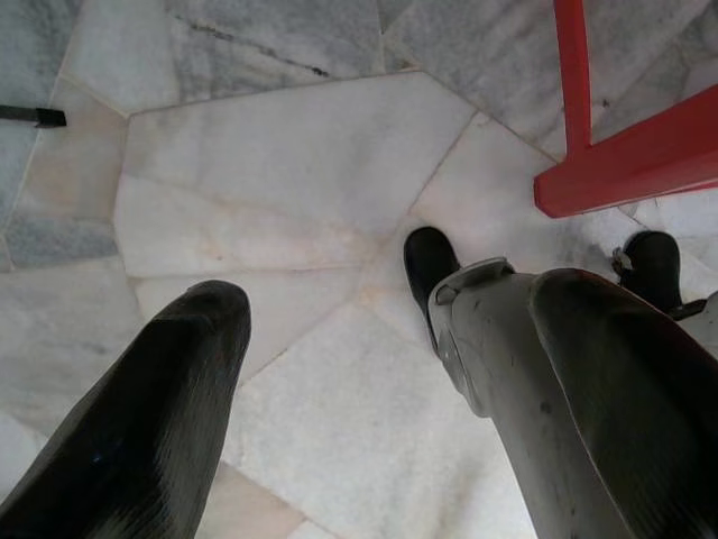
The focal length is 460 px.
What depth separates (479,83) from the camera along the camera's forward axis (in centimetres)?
59.5

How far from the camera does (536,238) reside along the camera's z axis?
24.21 inches

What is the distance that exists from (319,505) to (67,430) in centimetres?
69.8

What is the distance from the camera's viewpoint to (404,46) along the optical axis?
593 millimetres

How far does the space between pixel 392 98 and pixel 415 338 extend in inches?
12.94

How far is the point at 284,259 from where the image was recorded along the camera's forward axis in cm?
63.8

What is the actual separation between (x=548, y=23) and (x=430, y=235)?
0.313 metres

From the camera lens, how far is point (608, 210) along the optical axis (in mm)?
606

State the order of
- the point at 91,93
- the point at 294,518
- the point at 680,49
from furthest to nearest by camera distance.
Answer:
the point at 294,518 → the point at 91,93 → the point at 680,49

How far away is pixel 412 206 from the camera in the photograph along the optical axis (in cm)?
61.9

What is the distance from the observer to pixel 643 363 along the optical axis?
6.8cm

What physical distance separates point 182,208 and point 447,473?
0.536 m

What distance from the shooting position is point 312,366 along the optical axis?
652mm

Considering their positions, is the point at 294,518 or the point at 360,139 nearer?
the point at 360,139

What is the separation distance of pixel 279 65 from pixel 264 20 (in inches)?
2.42

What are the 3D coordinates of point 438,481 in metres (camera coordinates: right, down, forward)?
(0.111, 0.304, 0.661)

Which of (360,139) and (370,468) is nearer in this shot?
(360,139)

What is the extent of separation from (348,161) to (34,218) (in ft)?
1.518

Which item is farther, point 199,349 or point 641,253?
point 641,253

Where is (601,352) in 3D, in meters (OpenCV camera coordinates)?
(0.041, 0.014, 0.077)

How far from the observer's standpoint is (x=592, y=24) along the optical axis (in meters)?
0.578

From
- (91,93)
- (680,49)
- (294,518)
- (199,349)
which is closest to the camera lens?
(199,349)

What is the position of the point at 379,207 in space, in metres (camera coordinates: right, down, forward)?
(0.024, -0.089, 0.621)
